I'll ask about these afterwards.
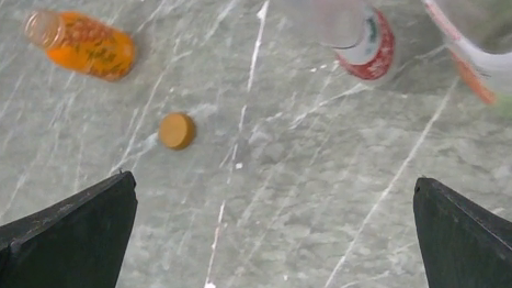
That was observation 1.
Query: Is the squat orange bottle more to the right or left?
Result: left
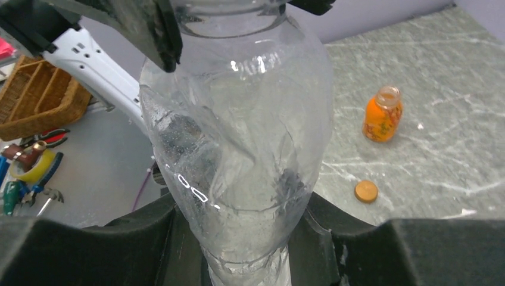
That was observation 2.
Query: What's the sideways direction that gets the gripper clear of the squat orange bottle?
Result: left
